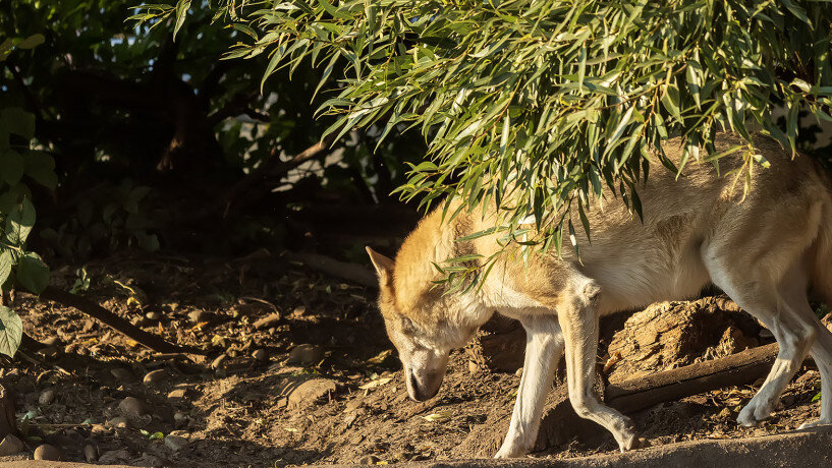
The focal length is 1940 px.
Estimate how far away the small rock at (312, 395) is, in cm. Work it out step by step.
Edges: (287, 404), (336, 381)
Real size ≈ 38.6 cm
Size in pixels = √((336 − 287)² + (404 − 381)²) = 54 px
Depth = focal length × real size / size in pixels = 1940 × 38.6 / 54 = 1386.7 cm
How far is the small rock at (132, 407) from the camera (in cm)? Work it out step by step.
Edges: (118, 408), (146, 408)
Real size ≈ 18.7 cm
Size in pixels = 146 − 118 = 28 px
Depth = focal length × real size / size in pixels = 1940 × 18.7 / 28 = 1295.6 cm
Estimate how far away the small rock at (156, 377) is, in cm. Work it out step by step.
Edges: (142, 380), (169, 374)
Real size ≈ 20.4 cm
Size in pixels = √((169 − 142)² + (380 − 374)²) = 28 px
Depth = focal length × real size / size in pixels = 1940 × 20.4 / 28 = 1413.4 cm
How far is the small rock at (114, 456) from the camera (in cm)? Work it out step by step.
Edges: (98, 459), (130, 457)
Real size ≈ 19.4 cm
Size in pixels = √((130 − 98)² + (459 − 457)²) = 32 px
Depth = focal length × real size / size in pixels = 1940 × 19.4 / 32 = 1176.1 cm
